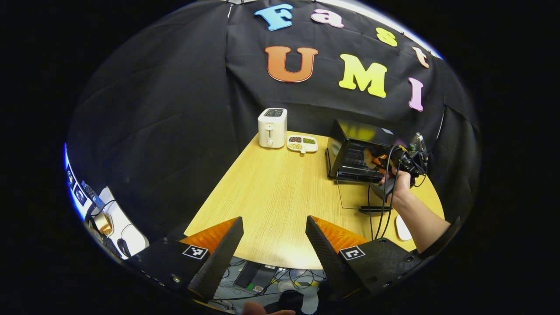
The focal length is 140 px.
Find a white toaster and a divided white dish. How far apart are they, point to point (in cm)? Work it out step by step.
White toaster: at (271, 127), depth ≈ 55.8 cm
Divided white dish: at (302, 143), depth ≈ 67.2 cm
Offset across the image ≈ 15.5 cm
Depth offset = 67.2 - 55.8 = 11.4 cm
Straight-line distance = √(offset across the image² + depth offset²) = √(15.5² + 11.4²) = 19.2 cm
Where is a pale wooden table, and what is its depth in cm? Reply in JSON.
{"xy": [271, 196], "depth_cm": 42.0}
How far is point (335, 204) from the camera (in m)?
0.40
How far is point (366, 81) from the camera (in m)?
0.57
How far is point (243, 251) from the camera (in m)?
0.27
